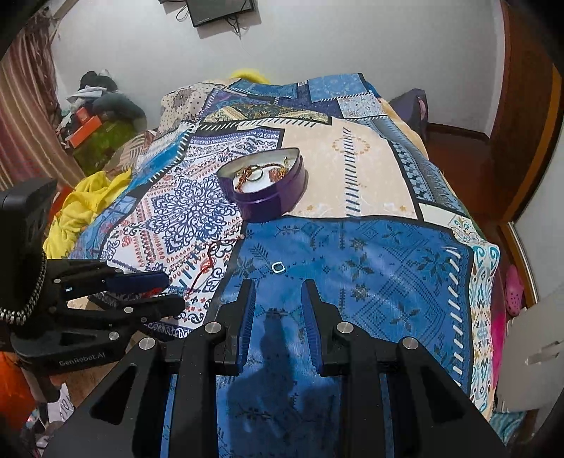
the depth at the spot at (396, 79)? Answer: 103.0 centimetres
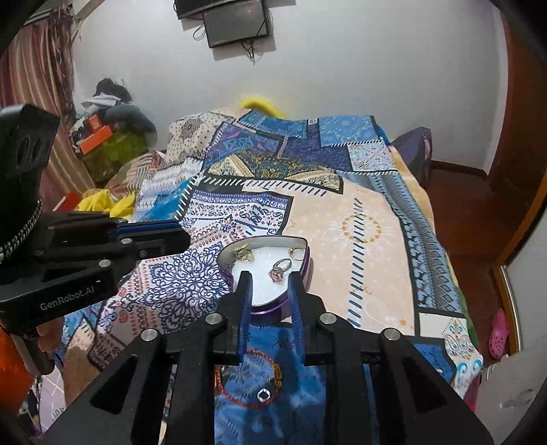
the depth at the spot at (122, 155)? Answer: 131.2 centimetres
